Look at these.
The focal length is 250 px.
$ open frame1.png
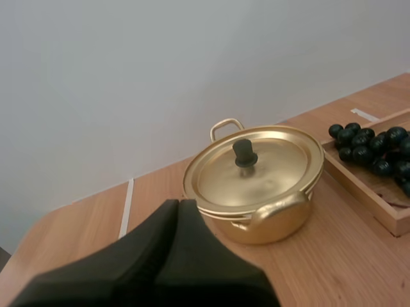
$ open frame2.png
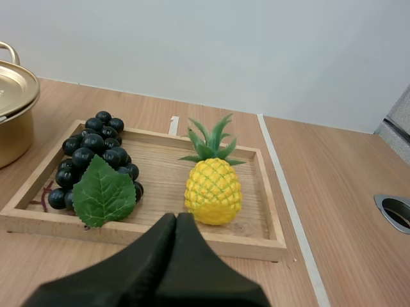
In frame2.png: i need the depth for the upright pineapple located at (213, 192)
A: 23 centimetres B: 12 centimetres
A
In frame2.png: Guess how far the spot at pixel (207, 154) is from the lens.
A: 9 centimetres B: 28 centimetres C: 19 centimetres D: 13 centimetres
B
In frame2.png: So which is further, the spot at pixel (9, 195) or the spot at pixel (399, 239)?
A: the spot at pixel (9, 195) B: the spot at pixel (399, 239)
B
